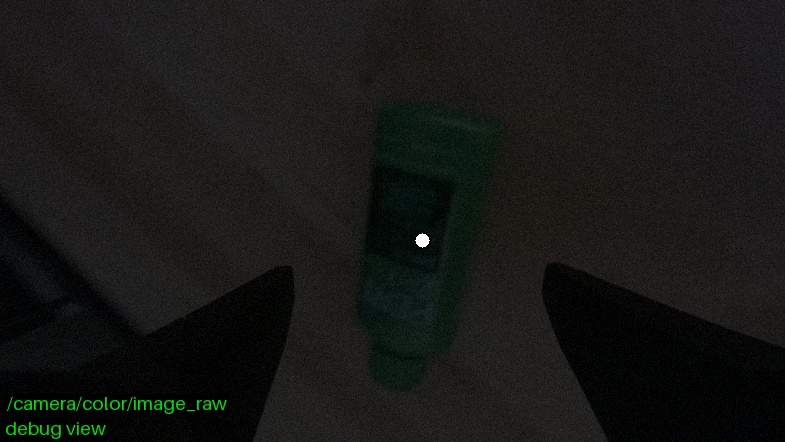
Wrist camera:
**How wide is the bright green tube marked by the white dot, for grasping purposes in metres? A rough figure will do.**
0.03 metres

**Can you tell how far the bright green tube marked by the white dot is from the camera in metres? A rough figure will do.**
0.12 metres

